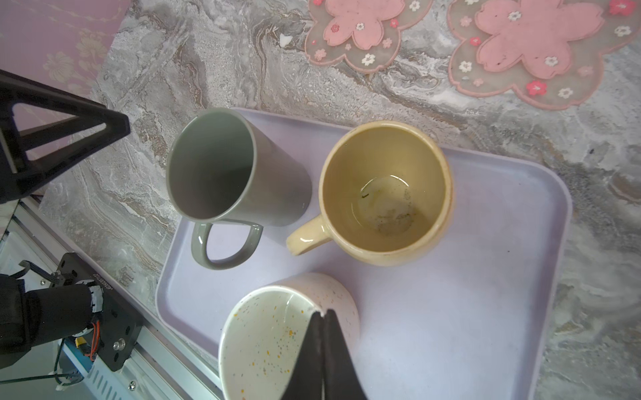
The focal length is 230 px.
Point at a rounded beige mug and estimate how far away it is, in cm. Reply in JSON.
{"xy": [386, 190], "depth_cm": 22.9}
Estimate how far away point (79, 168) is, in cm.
40.3
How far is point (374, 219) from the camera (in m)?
0.228
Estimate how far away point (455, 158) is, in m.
0.217
